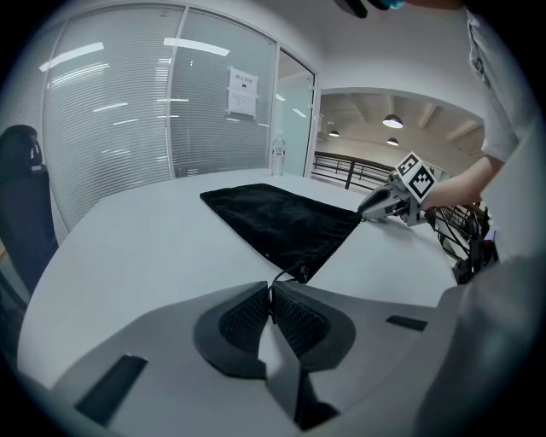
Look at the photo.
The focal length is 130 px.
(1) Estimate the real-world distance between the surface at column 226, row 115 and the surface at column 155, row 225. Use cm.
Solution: My estimate is 126.7 cm.
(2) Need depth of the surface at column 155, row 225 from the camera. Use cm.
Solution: Around 19.7 cm.
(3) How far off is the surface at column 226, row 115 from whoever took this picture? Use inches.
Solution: The camera is 38.4 in from the surface at column 226, row 115.
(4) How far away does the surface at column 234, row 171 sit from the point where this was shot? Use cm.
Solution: Its depth is about 73.0 cm.
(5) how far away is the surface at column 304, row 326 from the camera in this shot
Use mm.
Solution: It's about 60 mm away.
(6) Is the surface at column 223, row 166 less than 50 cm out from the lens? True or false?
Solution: False
